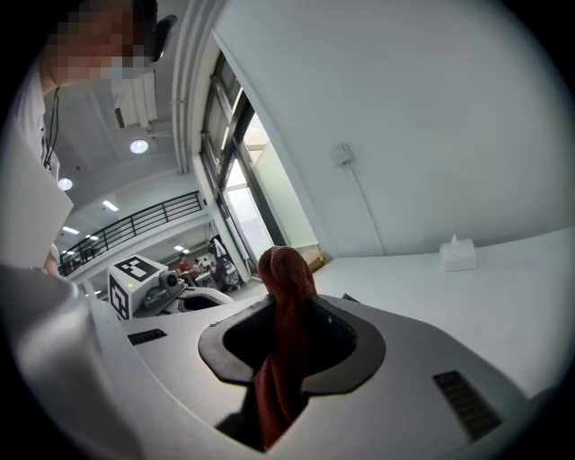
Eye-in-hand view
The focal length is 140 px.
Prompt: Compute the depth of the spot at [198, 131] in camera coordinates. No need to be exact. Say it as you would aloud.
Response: Three hundred three centimetres.

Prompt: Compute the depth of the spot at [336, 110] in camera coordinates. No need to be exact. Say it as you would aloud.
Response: Forty-seven centimetres.

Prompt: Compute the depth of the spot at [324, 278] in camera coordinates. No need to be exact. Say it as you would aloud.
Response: Sixty-one centimetres.

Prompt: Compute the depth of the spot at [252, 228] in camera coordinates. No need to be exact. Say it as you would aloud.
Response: Three hundred sixteen centimetres.

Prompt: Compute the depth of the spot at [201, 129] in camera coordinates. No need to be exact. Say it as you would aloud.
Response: Three hundred five centimetres.

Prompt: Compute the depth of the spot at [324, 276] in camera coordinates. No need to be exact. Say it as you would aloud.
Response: Sixty-four centimetres.

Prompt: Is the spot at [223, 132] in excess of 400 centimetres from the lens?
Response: No.

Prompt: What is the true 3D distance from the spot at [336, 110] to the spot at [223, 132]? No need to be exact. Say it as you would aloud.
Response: Two hundred eighty-three centimetres.

